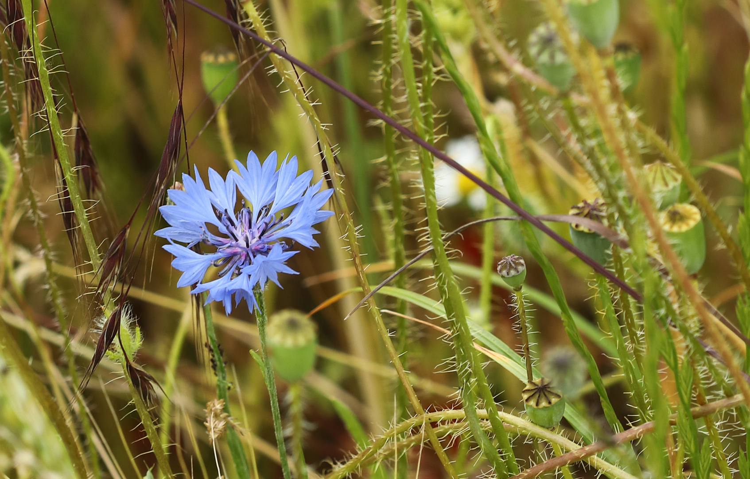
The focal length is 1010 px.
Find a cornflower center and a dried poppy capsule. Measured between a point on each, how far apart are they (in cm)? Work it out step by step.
Cornflower center: at (244, 238), depth ≈ 24.4 cm
Dried poppy capsule: at (292, 344), depth ≈ 22.9 cm
Offset across the image ≈ 2.7 cm
Depth offset = 24.4 − 22.9 = 1.5 cm
Distance = √(offset across the image² + depth offset²) = √(2.7² + 1.5²) = 3.1 cm
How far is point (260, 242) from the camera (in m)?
0.241
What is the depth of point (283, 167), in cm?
24.8
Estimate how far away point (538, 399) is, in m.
0.231
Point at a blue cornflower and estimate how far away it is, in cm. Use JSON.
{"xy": [244, 228], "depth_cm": 24.7}
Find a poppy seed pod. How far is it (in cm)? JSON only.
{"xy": [685, 234], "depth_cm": 24.5}
